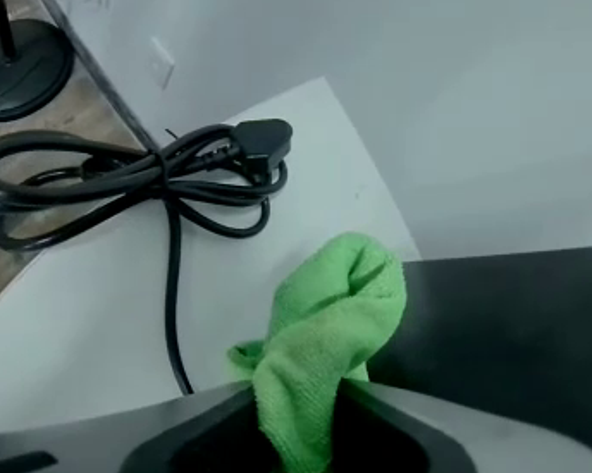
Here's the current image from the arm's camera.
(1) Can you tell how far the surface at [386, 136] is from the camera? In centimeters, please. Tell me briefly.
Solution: Approximately 35.3cm.
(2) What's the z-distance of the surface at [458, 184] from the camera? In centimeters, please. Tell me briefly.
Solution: The camera is 32.5cm from the surface at [458, 184].
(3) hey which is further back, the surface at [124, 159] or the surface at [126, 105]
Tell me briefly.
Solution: That's the surface at [126, 105].
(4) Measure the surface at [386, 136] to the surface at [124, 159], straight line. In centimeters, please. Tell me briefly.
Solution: Straight line: 33.8cm.
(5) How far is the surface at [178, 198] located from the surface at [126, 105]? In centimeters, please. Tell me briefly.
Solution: Around 87.5cm, point to point.
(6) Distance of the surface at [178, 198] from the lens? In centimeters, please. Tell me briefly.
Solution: It's about 13.4cm away.
